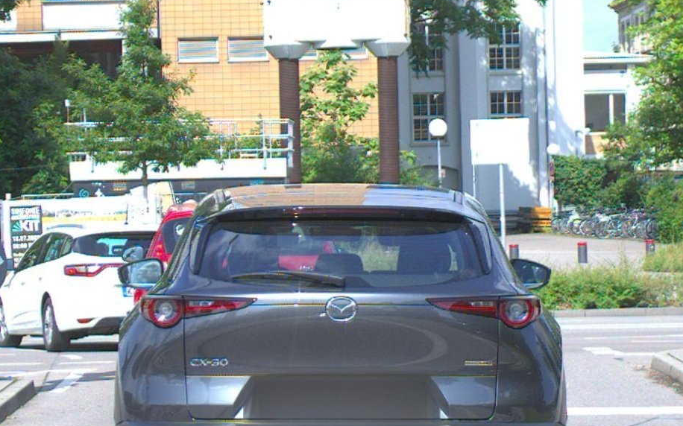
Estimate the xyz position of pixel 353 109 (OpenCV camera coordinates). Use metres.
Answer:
(0.33, -2.88, 71.87)

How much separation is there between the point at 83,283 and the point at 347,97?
42.7 m

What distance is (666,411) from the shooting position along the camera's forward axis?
1777 cm

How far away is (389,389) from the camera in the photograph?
370 inches

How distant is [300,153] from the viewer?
67019mm

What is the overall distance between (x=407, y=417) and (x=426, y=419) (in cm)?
8

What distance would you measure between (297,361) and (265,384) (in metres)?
0.14

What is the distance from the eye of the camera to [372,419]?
938cm

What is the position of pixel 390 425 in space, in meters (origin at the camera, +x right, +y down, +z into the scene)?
(0.18, 0.78, 9.38)

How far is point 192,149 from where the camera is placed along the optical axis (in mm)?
45478

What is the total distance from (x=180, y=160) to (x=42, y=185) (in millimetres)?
18933

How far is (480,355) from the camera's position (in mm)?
9402

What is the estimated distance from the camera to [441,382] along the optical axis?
367 inches

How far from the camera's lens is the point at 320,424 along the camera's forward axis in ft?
31.0

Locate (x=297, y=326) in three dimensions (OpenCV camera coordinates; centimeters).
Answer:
(-16, 41, 934)

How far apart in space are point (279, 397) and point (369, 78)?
203 feet

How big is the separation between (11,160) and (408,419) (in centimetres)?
5441

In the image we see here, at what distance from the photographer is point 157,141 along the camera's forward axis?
45010 mm
